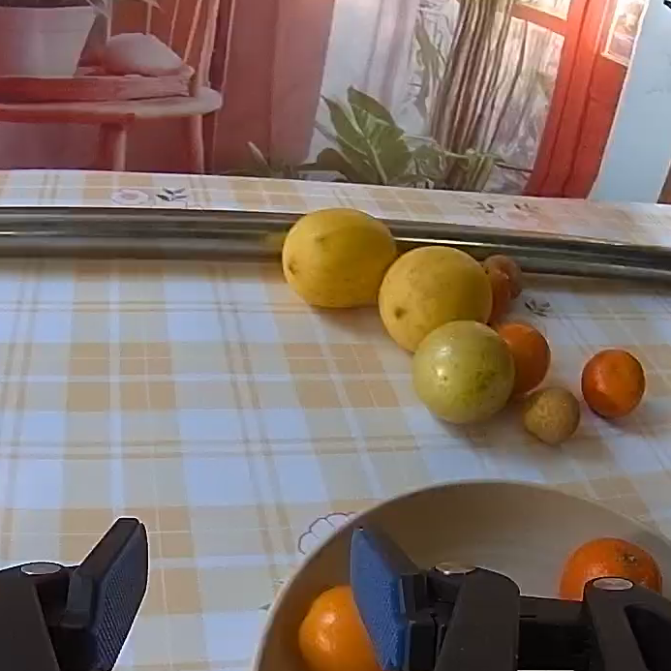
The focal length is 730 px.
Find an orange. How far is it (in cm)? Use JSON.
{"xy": [331, 638], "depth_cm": 20.1}
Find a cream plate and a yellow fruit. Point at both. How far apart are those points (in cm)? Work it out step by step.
Cream plate: pixel (513, 529), depth: about 26.3 cm
Yellow fruit: pixel (336, 253), depth: about 36.3 cm
Offset in the image plane: about 13.3 cm
Depth offset = 36.3 - 26.3 = 10.0 cm
Distance = sqrt(offset in the image plane^2 + depth offset^2) = sqrt(13.3^2 + 10.0^2) = 16.6 cm
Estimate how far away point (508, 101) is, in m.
0.789
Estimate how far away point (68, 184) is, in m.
0.491
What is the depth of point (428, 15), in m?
0.730
